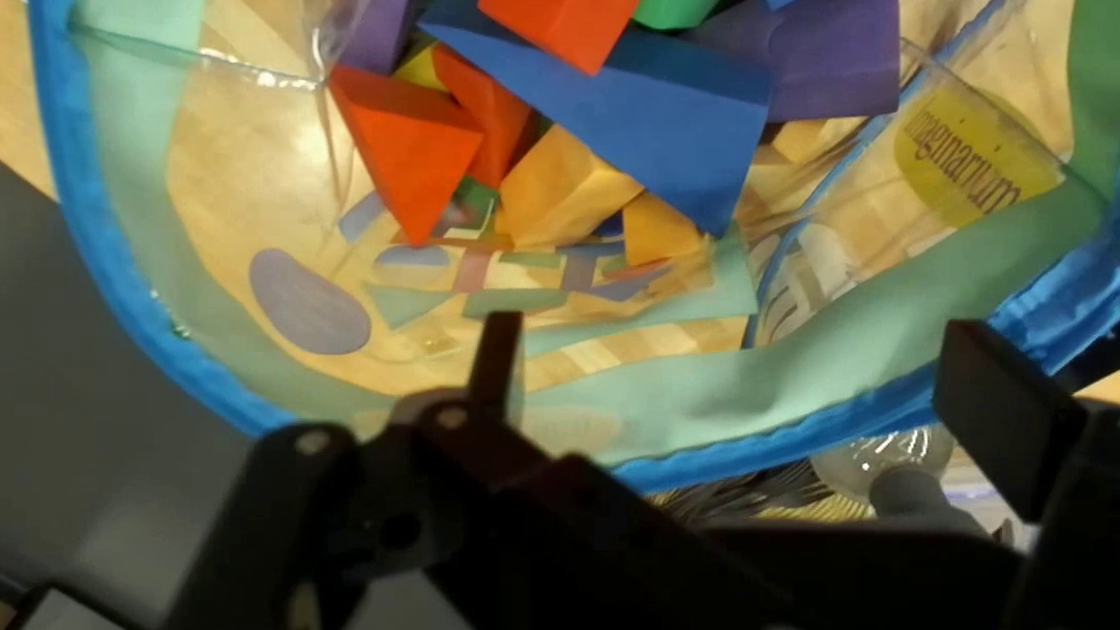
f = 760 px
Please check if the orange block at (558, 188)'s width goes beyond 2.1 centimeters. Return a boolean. True
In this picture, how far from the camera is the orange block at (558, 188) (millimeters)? Depth: 353 millimeters.
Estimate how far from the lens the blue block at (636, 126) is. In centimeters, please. Close to 31.1 centimeters.
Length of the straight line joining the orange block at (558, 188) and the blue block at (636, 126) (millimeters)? roughly 58 millimeters
